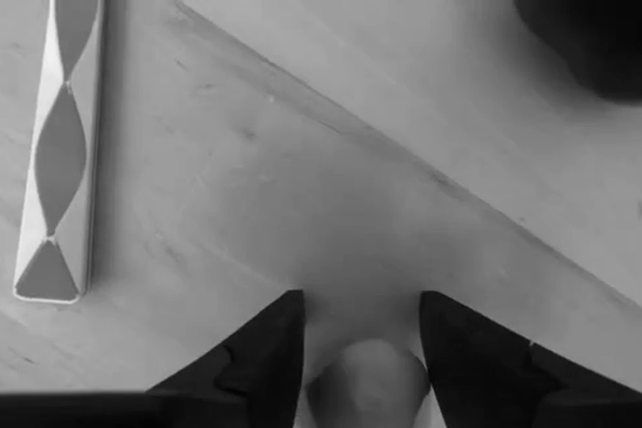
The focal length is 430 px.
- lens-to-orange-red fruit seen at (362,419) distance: 9.2 cm
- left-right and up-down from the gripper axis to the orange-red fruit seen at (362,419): Left 0.2 cm / down 1.3 cm
